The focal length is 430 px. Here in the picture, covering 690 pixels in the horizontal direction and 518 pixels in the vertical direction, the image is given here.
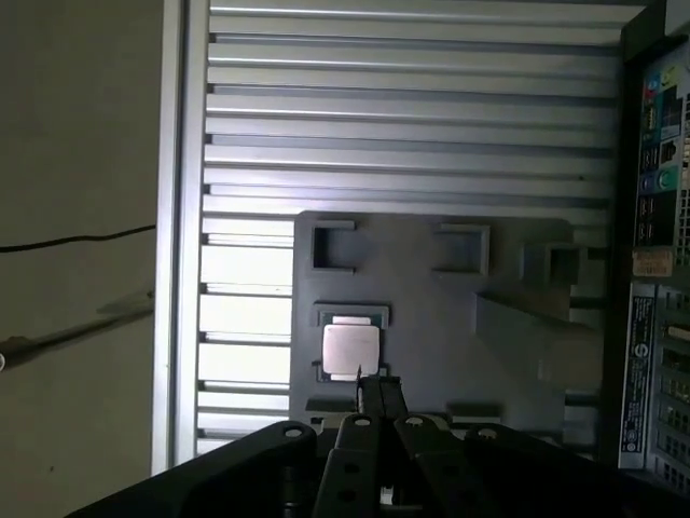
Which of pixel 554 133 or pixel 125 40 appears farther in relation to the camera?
pixel 125 40

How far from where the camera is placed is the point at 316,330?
33.3cm

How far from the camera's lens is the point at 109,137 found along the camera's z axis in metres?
1.18

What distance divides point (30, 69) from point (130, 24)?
1.013ft

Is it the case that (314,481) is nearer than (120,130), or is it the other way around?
(314,481)

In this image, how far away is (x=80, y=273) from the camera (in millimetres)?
1193

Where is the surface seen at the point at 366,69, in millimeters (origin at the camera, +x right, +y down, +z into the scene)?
(16, -153, 333)

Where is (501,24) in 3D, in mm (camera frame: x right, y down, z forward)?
(122, -187, 330)

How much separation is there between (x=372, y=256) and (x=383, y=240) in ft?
0.05

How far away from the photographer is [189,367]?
1.129 feet

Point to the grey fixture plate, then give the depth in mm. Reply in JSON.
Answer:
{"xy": [431, 323], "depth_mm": 334}

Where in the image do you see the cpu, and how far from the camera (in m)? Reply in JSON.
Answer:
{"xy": [353, 349], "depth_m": 0.320}

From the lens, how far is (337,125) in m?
0.34

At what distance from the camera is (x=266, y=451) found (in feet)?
0.32

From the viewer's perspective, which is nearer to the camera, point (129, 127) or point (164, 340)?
point (164, 340)

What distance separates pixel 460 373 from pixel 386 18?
0.935 ft

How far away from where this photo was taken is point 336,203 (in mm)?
338

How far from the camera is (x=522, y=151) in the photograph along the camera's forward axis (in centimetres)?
33.4

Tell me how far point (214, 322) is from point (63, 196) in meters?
1.11
